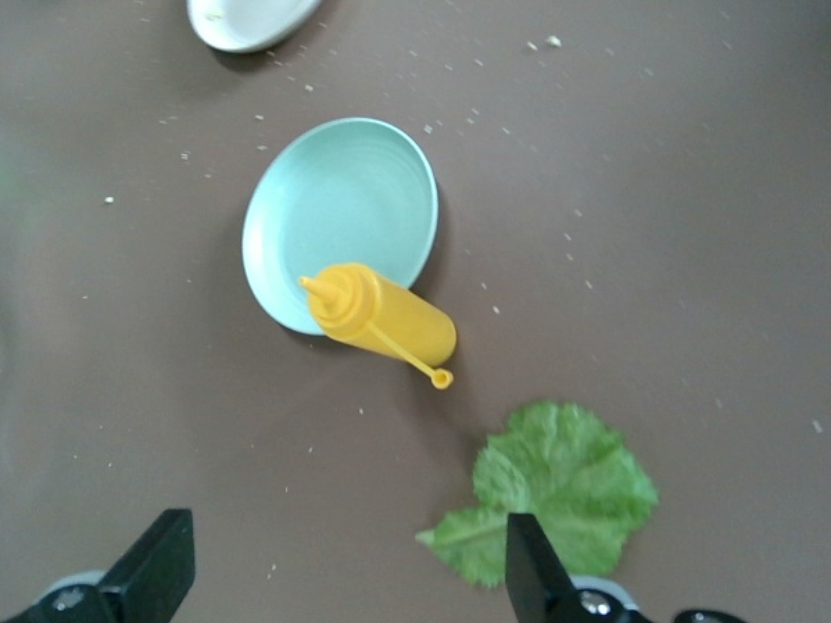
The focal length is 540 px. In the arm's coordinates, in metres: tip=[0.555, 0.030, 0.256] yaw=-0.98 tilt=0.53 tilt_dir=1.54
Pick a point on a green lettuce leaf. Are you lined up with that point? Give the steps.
Green lettuce leaf: at (559, 487)
Spot straight below the gripper: (522, 468)
Offset right in the image ~ 0.024 m
Offset up in the image ~ -0.013 m
Image right, in the arm's axes = (cos(yaw), sin(yaw)) = (cos(-0.98), sin(-0.98)) = (0.557, -0.830)
Image up, in the arm's axes = (-sin(yaw), cos(yaw)) = (0.830, 0.557)
Move = offset right * image right + offset up * image up = 0.024 * (0.557, -0.830) + (-0.013) * (0.830, 0.557) = (0.003, -0.027) m
Target = tip + move = (0.555, 0.030) + (0.003, -0.027) = (0.558, 0.003) m
Distance to move = sqrt(0.003**2 + (-0.027)**2) = 0.027 m
Lined up (within 0.02 m)? 0.027 >= 0.02, so no
